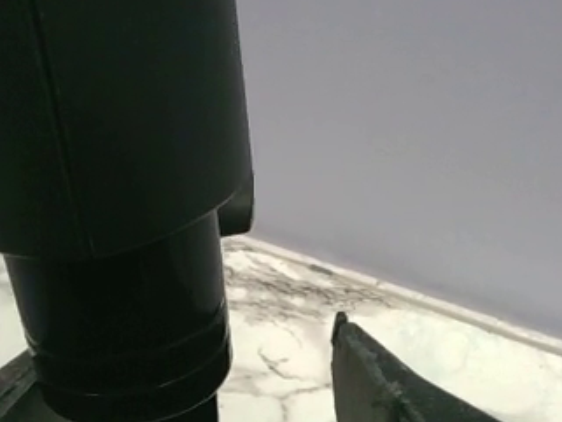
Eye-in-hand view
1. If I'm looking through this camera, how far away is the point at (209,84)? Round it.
Roughly 9 cm
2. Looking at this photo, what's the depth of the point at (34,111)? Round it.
Roughly 8 cm
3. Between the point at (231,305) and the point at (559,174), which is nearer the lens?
The point at (559,174)
